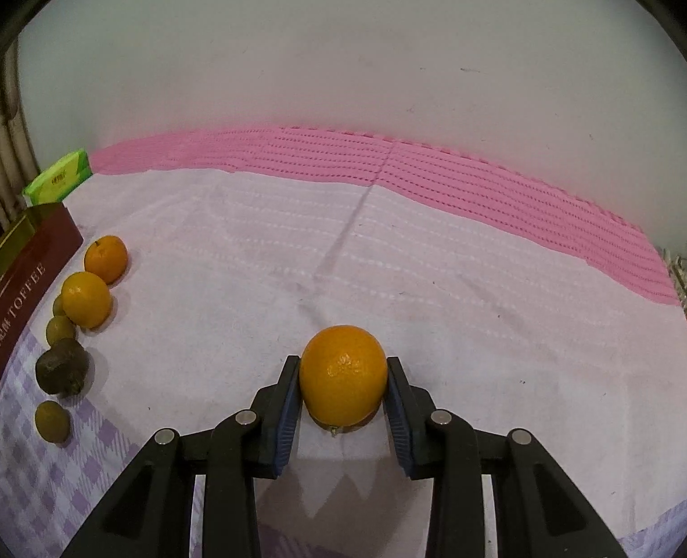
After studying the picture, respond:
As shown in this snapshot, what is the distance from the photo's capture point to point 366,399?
0.295ft

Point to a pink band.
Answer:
(433,173)

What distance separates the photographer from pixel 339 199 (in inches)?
8.66

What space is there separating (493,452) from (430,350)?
72 mm

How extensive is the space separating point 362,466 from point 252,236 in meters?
0.159

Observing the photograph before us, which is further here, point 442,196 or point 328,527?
point 442,196

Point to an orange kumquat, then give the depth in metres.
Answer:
(343, 375), 0.091 metres

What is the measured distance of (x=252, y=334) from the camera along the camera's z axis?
0.134 meters

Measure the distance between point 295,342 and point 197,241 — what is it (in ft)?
0.379

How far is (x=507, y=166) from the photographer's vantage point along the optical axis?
12.01 inches

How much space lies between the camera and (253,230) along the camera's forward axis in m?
0.191

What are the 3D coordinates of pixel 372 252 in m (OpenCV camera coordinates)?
(0.018, -0.017, 0.175)

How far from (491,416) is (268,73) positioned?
0.439 meters

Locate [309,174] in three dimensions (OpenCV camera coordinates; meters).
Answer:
(-0.032, -0.101, 0.254)

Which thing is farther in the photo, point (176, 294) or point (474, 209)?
point (474, 209)

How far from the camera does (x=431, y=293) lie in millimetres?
156

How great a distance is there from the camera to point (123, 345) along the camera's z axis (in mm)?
122

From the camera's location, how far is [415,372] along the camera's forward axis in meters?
0.122

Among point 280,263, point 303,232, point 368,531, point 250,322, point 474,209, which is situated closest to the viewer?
point 368,531
